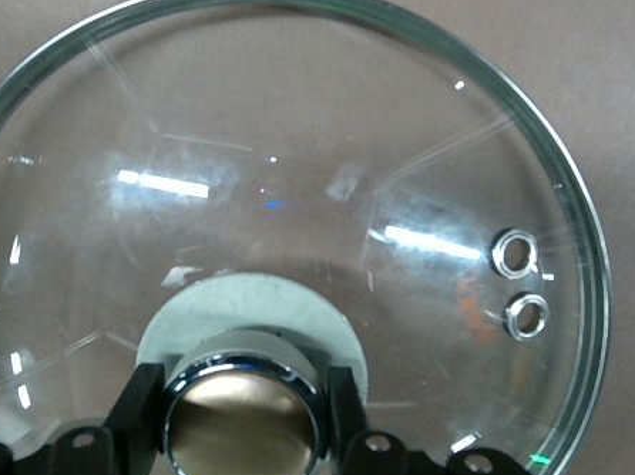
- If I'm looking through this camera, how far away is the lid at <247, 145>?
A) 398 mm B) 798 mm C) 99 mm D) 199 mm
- D)
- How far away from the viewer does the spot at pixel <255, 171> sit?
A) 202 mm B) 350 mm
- A)
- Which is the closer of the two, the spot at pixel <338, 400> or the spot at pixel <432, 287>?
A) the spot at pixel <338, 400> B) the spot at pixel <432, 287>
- A)
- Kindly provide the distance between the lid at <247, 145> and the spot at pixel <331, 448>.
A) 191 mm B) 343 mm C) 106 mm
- C)
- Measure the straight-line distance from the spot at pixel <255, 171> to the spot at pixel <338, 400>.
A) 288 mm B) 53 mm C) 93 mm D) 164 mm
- C)
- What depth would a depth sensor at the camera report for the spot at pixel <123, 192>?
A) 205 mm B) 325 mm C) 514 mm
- A)
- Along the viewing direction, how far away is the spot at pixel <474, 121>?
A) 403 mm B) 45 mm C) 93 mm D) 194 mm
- D)
